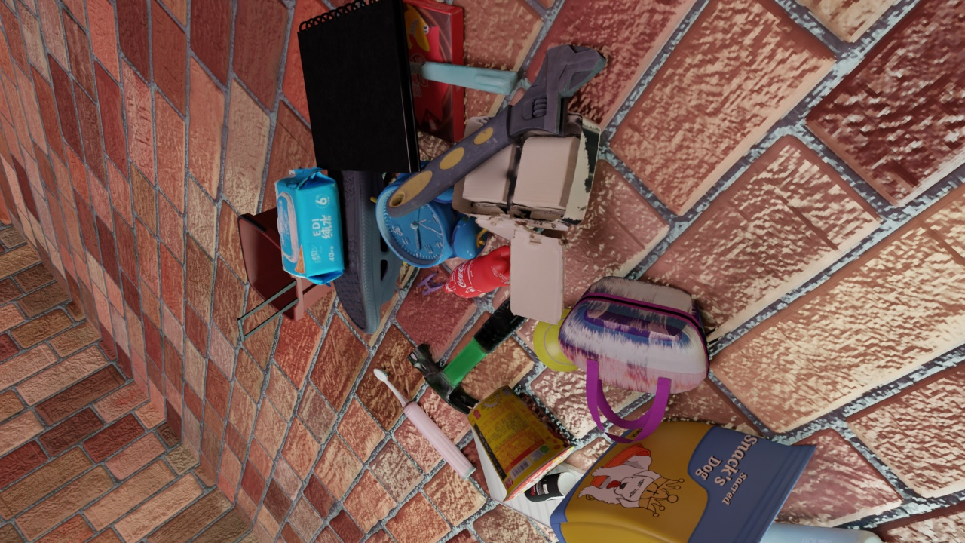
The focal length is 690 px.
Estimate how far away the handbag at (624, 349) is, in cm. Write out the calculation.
Opposite edges: (624, 278), (624, 443)
Actual span ≈ 15.6 cm
Span in the image = 443 − 278 = 165 px
Distance = focal length × actual span / span in the image = 690 × 15.6 / 165 = 65.2 cm
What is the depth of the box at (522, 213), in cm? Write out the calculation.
Opposite edges: (569, 114), (520, 316)
Actual span ≈ 19.6 cm
Span in the image = √((569 − 520)² + (316 − 114)²) = 208 px
Distance = focal length × actual span / span in the image = 690 × 19.6 / 208 = 65.0 cm
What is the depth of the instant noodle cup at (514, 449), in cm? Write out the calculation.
Opposite edges: (477, 403), (539, 480)
Actual span ≈ 12.2 cm
Span in the image = √((539 − 477)² + (480 − 403)²) = 99 px
Distance = focal length × actual span / span in the image = 690 × 12.2 / 99 = 85.0 cm
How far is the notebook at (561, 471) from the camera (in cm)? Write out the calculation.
Opposite edges: (472, 429), (580, 477)
Actual span ≈ 16.3 cm
Span in the image = √((580 − 472)² + (477 − 429)²) = 118 px
Distance = focal length × actual span / span in the image = 690 × 16.3 / 118 = 95.3 cm
